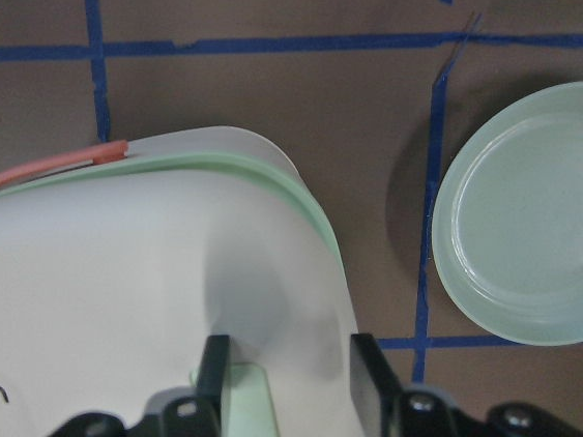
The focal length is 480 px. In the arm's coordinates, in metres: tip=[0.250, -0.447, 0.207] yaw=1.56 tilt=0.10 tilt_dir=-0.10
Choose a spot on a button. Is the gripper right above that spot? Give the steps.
Button: at (249, 403)
Spot straight below the gripper: (289, 355)
Gap right in the picture ≈ -0.014 m
Gap up in the picture ≈ -0.013 m
Picture right, in the arm's axes = (cos(yaw), sin(yaw)) = (cos(1.56), sin(1.56)) = (0.011, 1.000)
Picture up, in the arm's axes = (-sin(yaw), cos(yaw)) = (-1.000, 0.011)
Move = gap right × picture right + gap up × picture up = -0.014 × (0.011, 1.000) + (-0.013) × (-1.000, 0.011) = (0.013, -0.014) m
Goal = tip + move = (0.250, -0.447) + (0.013, -0.014) = (0.263, -0.461) m
Distance to move = √(0.013² + (-0.014)²) = 0.019 m
Lined up (within 0.02 m)? 0.019 < 0.02, so yes
